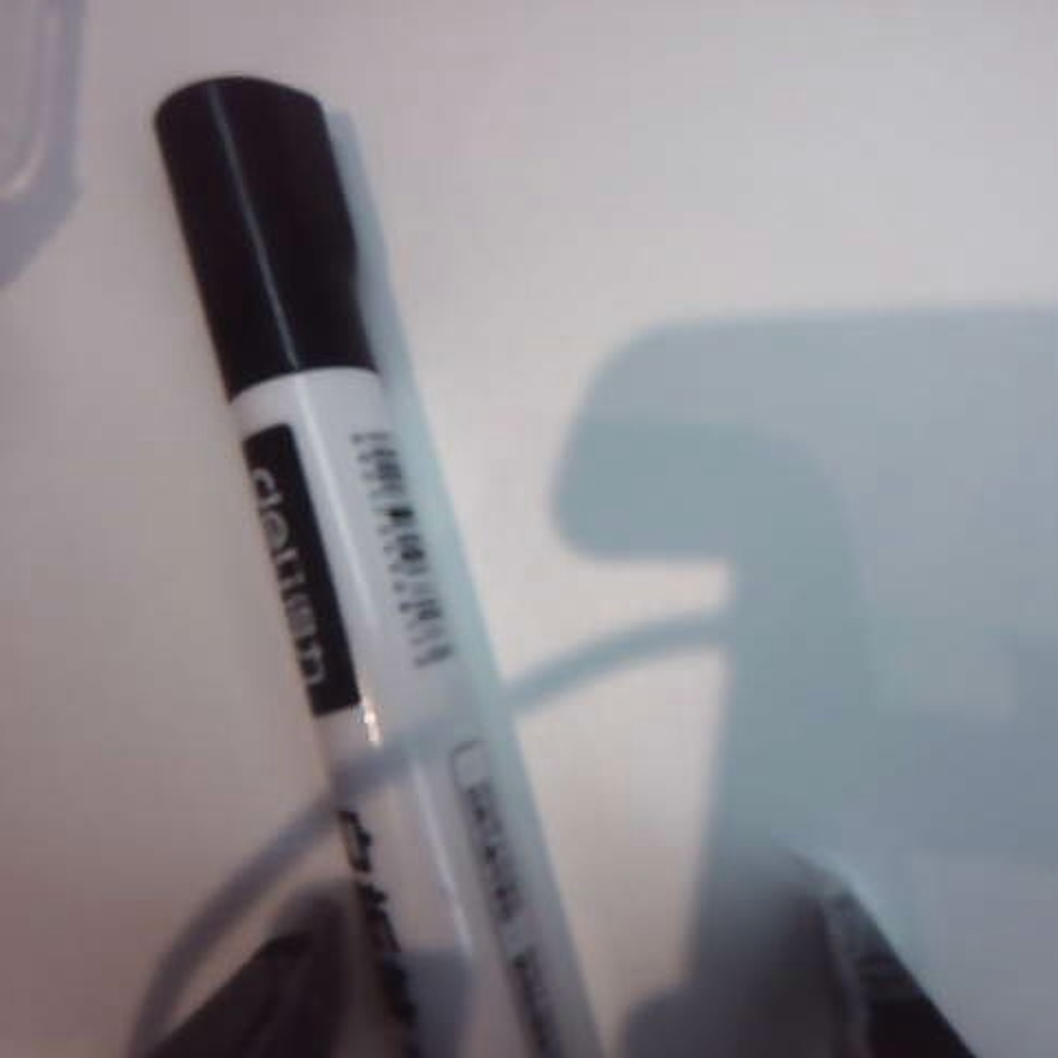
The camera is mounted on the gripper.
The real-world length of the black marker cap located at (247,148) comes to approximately 0.03 m.
